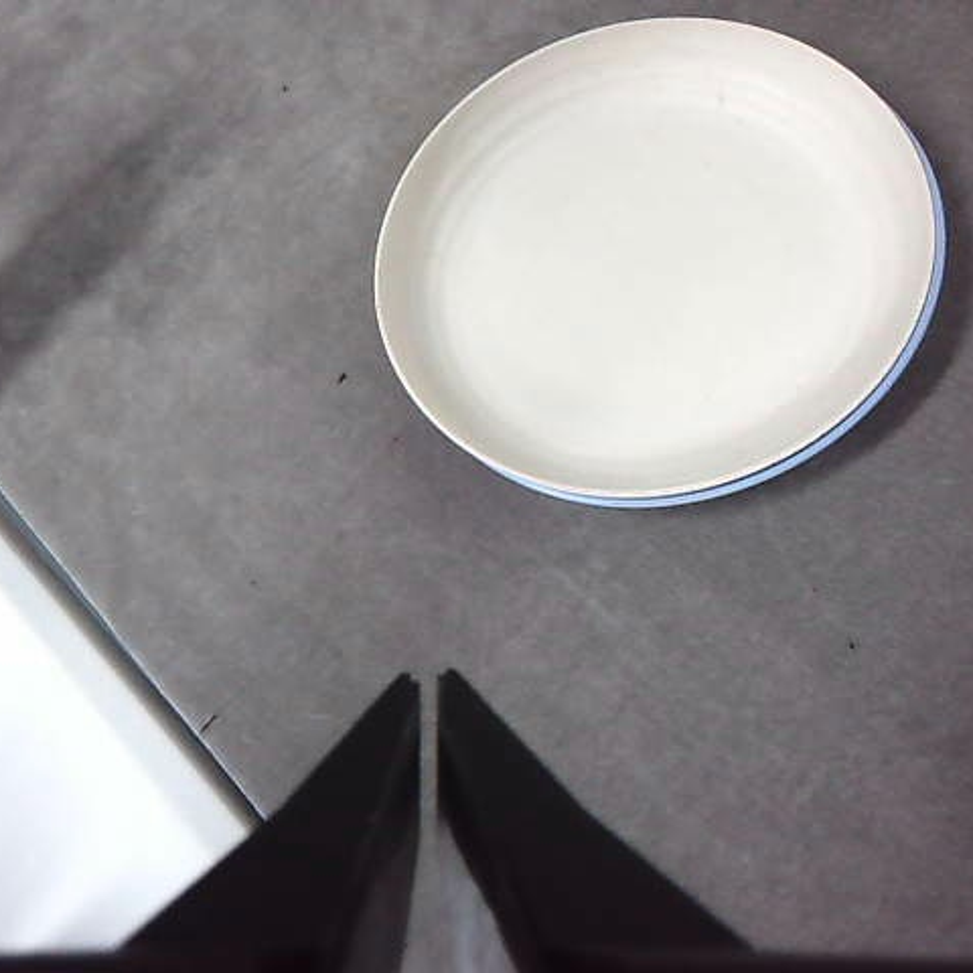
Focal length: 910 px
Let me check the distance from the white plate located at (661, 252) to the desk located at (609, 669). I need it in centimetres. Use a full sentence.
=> In the real scene, the white plate located at (661, 252) and the desk located at (609, 669) are separated by 16.7 centimetres, point to point.
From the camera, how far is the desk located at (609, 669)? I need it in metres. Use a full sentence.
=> The estimated depth of the desk located at (609, 669) from the camera is 0.327 metres.
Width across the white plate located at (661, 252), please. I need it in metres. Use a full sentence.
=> The white plate located at (661, 252) is approximately 0.200 metres in width.
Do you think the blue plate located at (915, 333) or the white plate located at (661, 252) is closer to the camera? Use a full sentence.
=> In the depth comparison of the blue plate located at (915, 333) and the white plate located at (661, 252), the closer one is the blue plate.
